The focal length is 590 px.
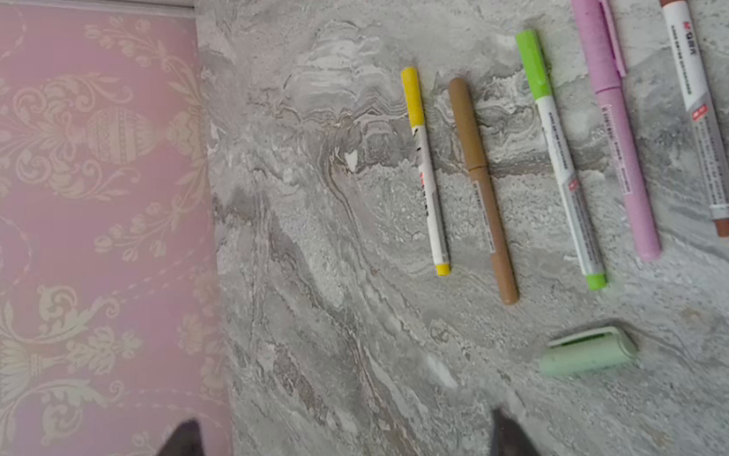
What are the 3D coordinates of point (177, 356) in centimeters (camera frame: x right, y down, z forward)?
(-26.6, 16.3, 87.3)

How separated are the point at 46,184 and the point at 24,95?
0.120m

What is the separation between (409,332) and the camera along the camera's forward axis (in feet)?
1.577

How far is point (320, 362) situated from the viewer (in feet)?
1.991

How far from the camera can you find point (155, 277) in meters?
0.863

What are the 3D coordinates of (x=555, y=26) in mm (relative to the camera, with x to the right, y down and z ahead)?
(109, -108, 330)

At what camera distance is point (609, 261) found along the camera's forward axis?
32.5 cm

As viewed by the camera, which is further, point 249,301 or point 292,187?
point 249,301

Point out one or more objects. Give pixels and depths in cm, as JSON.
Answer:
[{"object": "pale green cap", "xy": [588, 351], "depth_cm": 32.9}, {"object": "lime pen", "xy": [559, 157], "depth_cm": 32.8}]

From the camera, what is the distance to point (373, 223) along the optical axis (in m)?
0.507

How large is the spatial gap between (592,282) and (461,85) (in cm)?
14.0

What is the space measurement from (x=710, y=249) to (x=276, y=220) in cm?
46.2

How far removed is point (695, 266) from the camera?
0.287 meters

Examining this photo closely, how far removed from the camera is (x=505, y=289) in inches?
14.90

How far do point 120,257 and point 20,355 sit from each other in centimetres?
15.9

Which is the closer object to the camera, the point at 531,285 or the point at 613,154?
the point at 613,154

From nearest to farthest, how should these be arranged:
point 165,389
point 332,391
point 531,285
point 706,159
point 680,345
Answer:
point 706,159 → point 680,345 → point 531,285 → point 332,391 → point 165,389

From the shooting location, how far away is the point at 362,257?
52.5cm
